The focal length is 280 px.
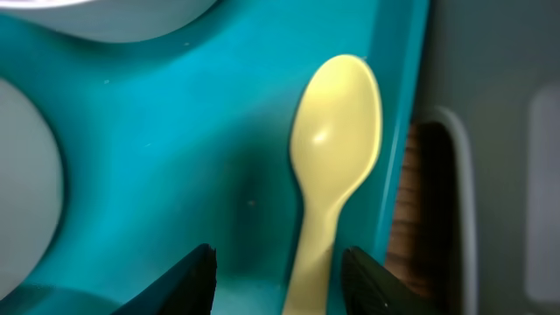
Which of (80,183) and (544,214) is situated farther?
(80,183)

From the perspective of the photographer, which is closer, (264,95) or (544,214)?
(544,214)

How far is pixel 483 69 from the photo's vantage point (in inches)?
3.34

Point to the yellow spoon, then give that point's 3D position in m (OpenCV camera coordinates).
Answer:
(337, 131), at (0.023, -0.009, 0.108)

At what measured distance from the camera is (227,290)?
4.47 inches

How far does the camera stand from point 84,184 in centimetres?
11.5

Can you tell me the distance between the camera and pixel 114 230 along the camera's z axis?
0.114 metres

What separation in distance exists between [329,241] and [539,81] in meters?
0.077

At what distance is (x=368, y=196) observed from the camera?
4.25 inches

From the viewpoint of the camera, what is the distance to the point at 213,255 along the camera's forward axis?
0.102 meters

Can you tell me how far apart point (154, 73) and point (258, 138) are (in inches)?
2.04

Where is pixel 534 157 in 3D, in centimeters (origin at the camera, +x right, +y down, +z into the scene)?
(6.3, 0.0, 6.9)

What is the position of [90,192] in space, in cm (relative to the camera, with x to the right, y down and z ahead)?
(-7.6, 1.5, 11.5)

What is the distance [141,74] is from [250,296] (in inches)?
4.00

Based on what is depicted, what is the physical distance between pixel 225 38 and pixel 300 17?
3.3 cm

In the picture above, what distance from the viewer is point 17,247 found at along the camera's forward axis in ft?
0.296

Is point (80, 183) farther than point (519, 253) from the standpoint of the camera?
Yes

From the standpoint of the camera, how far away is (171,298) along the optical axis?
0.198ft
